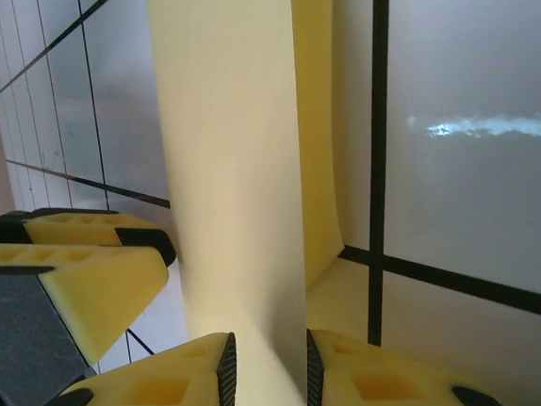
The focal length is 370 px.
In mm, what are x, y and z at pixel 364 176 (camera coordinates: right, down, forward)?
(22, -6, 89)

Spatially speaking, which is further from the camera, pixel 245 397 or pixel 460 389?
pixel 245 397

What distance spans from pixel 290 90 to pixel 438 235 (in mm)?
47

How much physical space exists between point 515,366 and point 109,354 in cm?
31.5

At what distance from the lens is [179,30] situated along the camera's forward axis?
0.132 meters

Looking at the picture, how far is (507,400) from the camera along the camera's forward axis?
0.072 m

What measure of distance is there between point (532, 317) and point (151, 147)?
15.6 cm

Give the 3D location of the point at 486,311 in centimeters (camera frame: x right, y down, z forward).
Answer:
(4.2, 2.1, 7.3)

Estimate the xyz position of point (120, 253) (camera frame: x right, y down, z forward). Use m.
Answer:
(-0.052, 0.018, 0.128)

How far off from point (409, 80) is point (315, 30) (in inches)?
1.03

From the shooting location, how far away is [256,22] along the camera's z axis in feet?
0.320

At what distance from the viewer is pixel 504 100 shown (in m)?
0.065

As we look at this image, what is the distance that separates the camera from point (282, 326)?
110mm

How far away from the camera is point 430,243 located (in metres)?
0.079

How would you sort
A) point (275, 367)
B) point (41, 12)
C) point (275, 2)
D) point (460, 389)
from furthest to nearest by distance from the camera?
point (41, 12)
point (275, 367)
point (275, 2)
point (460, 389)

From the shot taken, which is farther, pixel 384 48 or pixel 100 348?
pixel 100 348

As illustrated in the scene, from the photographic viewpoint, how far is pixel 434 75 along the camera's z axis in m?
0.073

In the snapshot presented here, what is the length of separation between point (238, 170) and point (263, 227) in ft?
0.064

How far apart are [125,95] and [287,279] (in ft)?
0.449

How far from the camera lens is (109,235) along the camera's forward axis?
0.508 ft

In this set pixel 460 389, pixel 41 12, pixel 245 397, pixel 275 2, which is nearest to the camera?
pixel 460 389

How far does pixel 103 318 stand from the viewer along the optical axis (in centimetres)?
12.0

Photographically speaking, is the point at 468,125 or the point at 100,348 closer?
the point at 468,125
